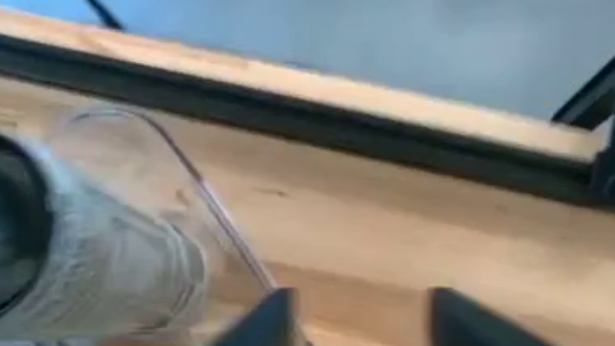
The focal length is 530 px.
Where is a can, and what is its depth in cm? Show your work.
Position in the image: (5, 255)
Endpoints: (23, 337), (35, 142)
Size in pixels = √((35 − 23)² + (337 − 142)²) = 195 px
True size ≈ 5.1 cm
Distance from the camera = focal length × true size / size in pixels = 530 × 5.1 / 195 = 13.9 cm
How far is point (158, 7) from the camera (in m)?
1.285
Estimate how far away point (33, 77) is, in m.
0.311
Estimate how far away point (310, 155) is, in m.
0.299
